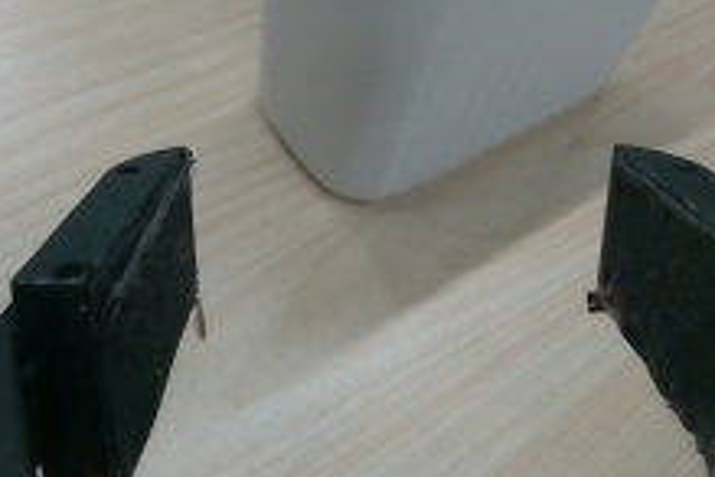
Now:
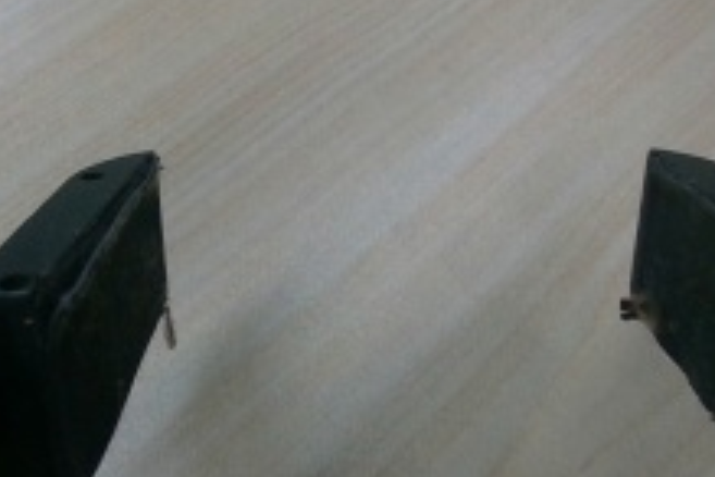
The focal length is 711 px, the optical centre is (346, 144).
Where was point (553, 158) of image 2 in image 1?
out of view
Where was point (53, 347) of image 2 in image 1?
on the gripper
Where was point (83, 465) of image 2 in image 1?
on the gripper
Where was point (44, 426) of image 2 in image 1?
on the gripper
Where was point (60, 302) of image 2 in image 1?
on the gripper
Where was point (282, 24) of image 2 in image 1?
out of view
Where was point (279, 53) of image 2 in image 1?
out of view
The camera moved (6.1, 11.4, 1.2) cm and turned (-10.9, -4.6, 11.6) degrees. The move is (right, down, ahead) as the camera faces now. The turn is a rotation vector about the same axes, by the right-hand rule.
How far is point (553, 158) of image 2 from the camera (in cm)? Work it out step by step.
Same point in image 1: out of view, so can't triangulate
Depth ≈ 13.8 cm
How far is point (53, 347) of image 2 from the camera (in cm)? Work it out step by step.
Same point in image 1: it moves with the camera, so can't triangulate
Depth ≈ 6.7 cm
